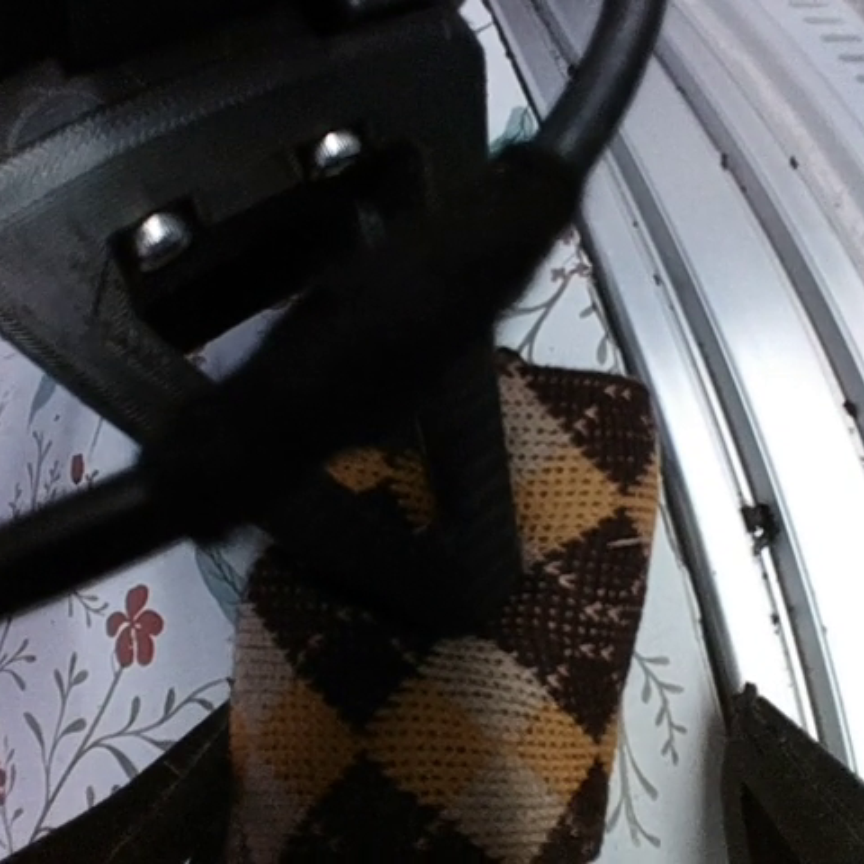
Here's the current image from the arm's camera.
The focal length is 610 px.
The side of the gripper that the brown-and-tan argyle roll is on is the left.
